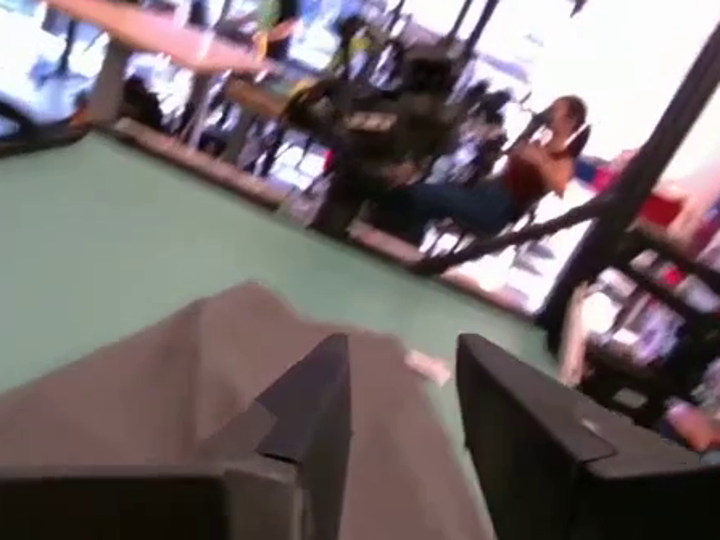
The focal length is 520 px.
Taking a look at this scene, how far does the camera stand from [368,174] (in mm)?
759

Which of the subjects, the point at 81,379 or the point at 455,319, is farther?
the point at 455,319

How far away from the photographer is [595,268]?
2.774ft

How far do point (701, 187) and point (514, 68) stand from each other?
139.5 cm

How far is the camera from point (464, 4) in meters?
3.373

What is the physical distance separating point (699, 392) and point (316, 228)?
0.704 metres

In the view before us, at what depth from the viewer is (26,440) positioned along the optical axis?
28.1 cm

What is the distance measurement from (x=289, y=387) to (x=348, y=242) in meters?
0.761

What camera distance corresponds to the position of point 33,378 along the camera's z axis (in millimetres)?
327

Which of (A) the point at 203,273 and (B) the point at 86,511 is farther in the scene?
(A) the point at 203,273

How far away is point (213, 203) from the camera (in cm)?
75.3

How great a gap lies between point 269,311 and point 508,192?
2028 mm

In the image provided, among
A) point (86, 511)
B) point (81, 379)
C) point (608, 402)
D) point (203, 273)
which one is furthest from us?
point (608, 402)

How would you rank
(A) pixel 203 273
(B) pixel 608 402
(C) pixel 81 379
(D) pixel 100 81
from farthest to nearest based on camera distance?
(D) pixel 100 81 > (B) pixel 608 402 > (A) pixel 203 273 > (C) pixel 81 379

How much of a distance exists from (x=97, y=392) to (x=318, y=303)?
0.992 feet

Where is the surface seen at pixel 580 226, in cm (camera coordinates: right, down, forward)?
(35.8, -7.1, 84.8)

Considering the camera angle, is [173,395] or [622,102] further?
[622,102]

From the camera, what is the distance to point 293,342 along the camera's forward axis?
1.617 feet

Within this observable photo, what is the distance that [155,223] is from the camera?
2.006 ft

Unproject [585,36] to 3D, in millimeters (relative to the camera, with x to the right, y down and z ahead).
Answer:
(1426, -1478, 3285)

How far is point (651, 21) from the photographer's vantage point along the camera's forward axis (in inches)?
124.60

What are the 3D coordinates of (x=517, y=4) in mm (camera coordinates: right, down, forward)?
(1021, -1722, 3360)

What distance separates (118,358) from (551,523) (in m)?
0.366
